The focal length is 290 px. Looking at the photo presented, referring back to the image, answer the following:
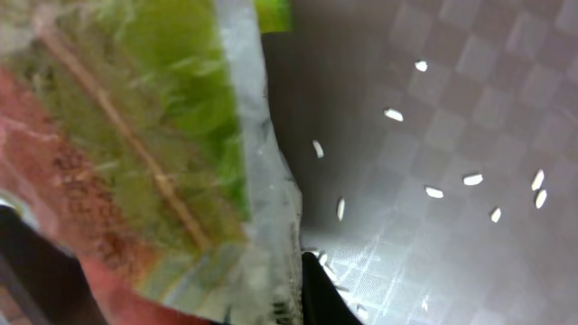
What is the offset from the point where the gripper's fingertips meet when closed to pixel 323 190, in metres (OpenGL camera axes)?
(0.012, 0.025, -0.002)

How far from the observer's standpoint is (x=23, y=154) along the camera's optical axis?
0.220ft

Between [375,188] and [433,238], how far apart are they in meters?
0.029

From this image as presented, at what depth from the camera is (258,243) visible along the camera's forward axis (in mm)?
71

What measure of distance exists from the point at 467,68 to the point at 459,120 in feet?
0.055

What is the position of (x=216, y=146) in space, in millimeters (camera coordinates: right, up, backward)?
(-18, 4, -71)

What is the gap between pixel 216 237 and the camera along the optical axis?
0.069 metres

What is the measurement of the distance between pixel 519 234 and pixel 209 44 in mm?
122

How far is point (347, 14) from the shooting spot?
8.9cm

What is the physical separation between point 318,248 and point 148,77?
7.3 centimetres

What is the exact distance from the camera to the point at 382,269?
10.4cm

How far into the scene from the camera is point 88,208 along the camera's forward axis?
6.9 centimetres

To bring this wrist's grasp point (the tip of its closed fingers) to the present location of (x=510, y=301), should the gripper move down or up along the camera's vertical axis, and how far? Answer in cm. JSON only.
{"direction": "down", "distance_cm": 2.0}

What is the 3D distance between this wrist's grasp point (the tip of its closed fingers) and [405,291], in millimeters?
46

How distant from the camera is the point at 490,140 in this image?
0.099m

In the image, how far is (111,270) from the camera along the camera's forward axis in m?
0.072

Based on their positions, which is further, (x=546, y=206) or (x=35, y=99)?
(x=546, y=206)

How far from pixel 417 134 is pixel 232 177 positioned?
0.206ft

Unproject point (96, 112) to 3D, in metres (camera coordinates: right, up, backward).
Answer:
(-0.045, 0.012, -0.067)

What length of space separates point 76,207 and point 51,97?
26 millimetres

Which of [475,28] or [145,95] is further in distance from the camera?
[475,28]

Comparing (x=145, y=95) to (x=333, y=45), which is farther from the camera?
(x=333, y=45)

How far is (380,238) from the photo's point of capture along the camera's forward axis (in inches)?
4.02

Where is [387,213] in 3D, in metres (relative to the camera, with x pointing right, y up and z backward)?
(0.033, -0.017, -0.101)

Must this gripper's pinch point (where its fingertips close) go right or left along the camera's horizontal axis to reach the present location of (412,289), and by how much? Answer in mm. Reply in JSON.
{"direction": "right", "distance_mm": 45}
